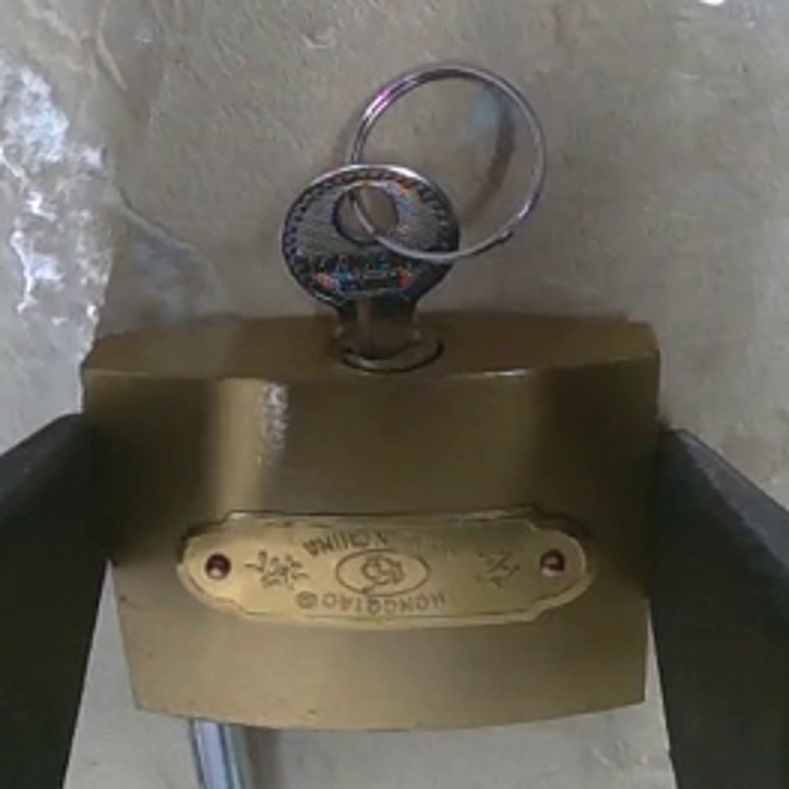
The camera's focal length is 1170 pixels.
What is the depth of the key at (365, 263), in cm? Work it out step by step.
Real span ≈ 2.2 cm
Edges: (346, 362), (384, 167)
Span in pixels = √((384 - 346)² + (362 - 167)²) = 199 px
Depth = focal length × real span / span in pixels = 1170 × 2.2 / 199 = 12.9 cm
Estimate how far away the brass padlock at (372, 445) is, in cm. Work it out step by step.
Real span ≈ 6.6 cm
Edges: (372, 169), (372, 727)
Span in pixels = 727 - 169 = 558 px
Depth = focal length × real span / span in pixels = 1170 × 6.6 / 558 = 13.8 cm
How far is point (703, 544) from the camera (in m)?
0.118
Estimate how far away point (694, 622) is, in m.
0.120
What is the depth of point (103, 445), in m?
0.134
